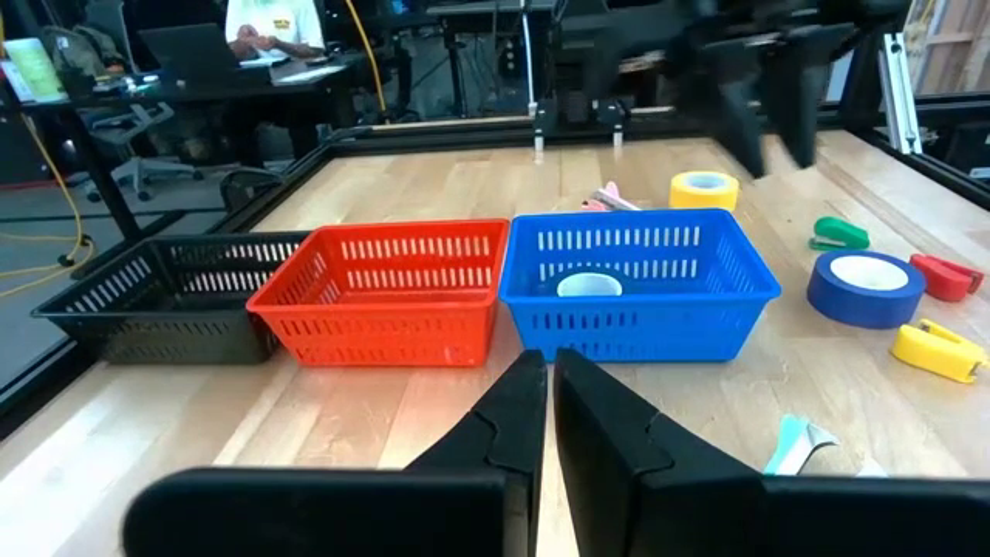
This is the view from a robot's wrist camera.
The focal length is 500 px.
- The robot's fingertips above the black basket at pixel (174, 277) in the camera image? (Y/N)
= N
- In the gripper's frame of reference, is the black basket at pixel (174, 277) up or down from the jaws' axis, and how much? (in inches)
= down by 3.3
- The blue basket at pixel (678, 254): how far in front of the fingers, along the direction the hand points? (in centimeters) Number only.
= 26.2
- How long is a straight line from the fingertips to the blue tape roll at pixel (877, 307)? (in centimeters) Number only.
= 31.0
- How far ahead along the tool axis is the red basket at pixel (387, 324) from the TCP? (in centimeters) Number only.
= 17.5
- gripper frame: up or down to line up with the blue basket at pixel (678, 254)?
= down
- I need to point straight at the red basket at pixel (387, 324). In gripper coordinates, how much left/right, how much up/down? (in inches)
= left by 3.0; down by 2.7
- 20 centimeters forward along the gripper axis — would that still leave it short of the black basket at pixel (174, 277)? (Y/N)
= Y
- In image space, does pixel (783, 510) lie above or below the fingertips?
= below
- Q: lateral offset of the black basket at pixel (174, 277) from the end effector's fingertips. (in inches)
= left by 11.4
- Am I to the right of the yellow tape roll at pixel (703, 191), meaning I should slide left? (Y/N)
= N
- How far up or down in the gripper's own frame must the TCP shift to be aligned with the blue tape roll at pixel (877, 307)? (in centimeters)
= down by 6.6
